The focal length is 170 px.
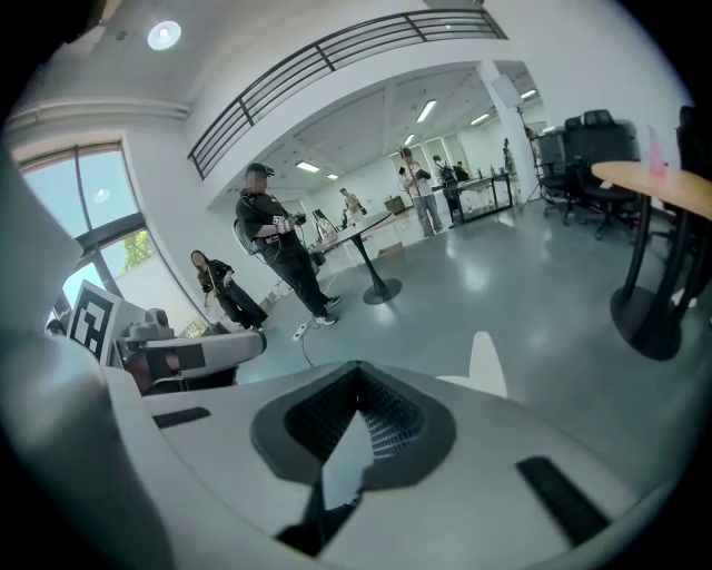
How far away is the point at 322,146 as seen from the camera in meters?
3.23

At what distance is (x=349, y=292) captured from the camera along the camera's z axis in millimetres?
2041

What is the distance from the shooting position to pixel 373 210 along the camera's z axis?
6680 mm

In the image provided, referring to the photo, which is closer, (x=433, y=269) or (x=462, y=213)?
(x=433, y=269)

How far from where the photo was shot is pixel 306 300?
1603 millimetres

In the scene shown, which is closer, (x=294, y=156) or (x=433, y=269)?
(x=433, y=269)

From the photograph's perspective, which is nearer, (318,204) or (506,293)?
(506,293)

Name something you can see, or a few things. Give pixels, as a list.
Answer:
- lid (487, 362)

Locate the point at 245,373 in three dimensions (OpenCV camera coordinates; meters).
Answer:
(-1.243, 0.984, 1.525)

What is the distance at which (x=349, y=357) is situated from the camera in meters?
1.15

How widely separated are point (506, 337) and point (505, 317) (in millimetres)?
148

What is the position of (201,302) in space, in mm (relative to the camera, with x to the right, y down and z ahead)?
(-2523, 294, 2139)

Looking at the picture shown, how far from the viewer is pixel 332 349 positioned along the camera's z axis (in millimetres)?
1313

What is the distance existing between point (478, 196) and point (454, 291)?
2.19 m

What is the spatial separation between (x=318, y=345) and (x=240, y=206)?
1371mm

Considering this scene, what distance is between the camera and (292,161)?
334.4 centimetres

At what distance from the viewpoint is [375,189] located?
20.626 ft

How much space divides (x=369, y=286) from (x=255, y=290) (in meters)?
2.59
